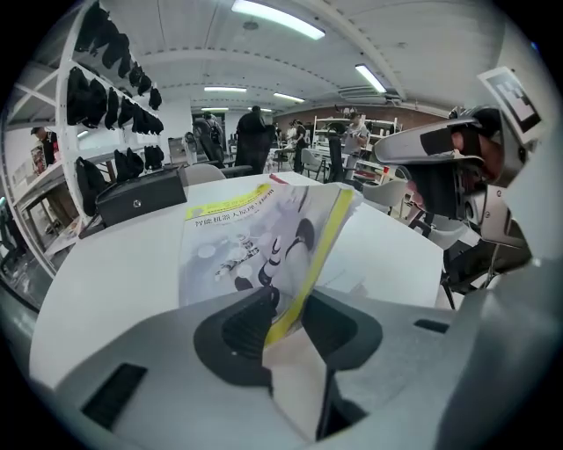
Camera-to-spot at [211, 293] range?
0.107 m
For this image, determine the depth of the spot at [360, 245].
0.189 m
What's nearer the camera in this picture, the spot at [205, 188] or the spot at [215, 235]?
the spot at [215, 235]
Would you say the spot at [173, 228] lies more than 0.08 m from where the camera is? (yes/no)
yes
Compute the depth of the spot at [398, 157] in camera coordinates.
0.091 m
